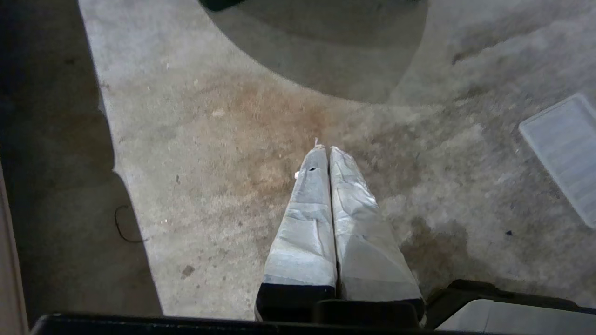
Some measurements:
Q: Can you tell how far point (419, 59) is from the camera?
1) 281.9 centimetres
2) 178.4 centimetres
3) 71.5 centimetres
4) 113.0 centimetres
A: 3
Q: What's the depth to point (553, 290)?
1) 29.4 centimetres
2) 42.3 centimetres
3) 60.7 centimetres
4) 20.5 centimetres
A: 3
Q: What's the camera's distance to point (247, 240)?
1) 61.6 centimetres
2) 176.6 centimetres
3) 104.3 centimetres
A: 1
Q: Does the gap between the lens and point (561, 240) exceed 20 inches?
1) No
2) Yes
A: 2
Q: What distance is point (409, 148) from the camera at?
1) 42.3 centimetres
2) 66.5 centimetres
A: 2
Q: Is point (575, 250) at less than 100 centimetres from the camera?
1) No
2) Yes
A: 2
